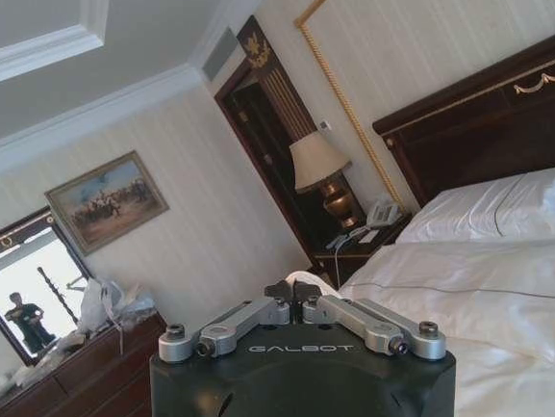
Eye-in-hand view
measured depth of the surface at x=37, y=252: 287 cm
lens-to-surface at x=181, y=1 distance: 247 cm
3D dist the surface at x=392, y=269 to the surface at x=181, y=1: 215 cm
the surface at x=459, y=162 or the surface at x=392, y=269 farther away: the surface at x=459, y=162
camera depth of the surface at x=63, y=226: 301 cm
